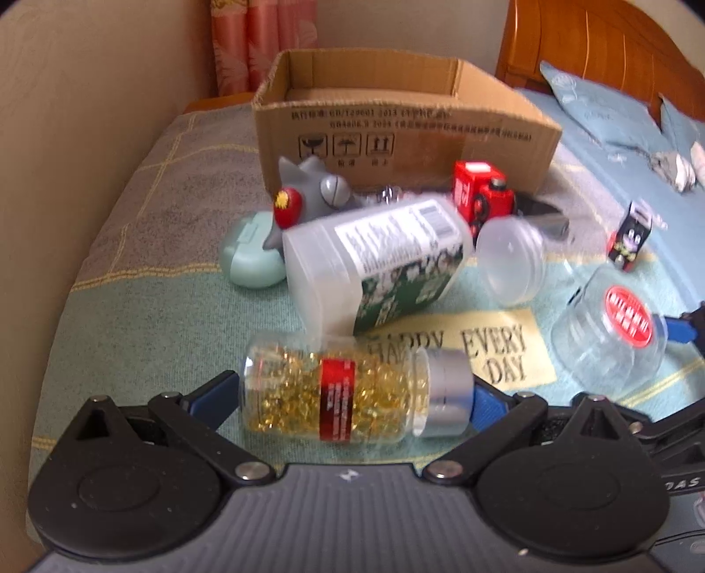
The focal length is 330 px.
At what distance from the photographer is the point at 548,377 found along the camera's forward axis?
0.536 feet

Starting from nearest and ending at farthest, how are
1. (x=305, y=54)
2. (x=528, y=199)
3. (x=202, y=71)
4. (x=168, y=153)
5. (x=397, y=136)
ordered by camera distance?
(x=397, y=136)
(x=528, y=199)
(x=168, y=153)
(x=305, y=54)
(x=202, y=71)

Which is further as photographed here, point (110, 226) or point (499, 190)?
point (110, 226)

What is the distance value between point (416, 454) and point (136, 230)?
0.831ft

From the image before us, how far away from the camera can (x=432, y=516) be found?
0.152 feet

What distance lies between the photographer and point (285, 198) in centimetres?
15.4

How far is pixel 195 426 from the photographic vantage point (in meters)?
0.07

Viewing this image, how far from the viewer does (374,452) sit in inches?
5.52

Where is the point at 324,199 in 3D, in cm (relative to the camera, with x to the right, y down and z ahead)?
(-1.2, -4.8, 15.8)

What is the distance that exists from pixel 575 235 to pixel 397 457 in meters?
0.25

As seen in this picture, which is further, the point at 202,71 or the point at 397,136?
the point at 202,71

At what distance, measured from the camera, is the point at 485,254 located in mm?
192

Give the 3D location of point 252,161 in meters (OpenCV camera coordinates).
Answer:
(-0.088, -0.123, 0.273)

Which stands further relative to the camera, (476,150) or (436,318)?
(476,150)

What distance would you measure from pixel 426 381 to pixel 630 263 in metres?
0.24

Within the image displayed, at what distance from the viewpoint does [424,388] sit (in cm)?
11.7

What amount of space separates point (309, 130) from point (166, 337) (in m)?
0.16

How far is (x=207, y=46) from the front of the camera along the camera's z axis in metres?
0.45

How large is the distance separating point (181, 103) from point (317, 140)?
0.36 metres

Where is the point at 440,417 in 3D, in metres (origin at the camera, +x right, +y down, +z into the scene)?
(0.034, 0.045, 0.114)

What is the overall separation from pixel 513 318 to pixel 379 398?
0.12m

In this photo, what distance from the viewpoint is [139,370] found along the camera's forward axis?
157 millimetres

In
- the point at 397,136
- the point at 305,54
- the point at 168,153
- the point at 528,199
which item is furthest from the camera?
the point at 305,54
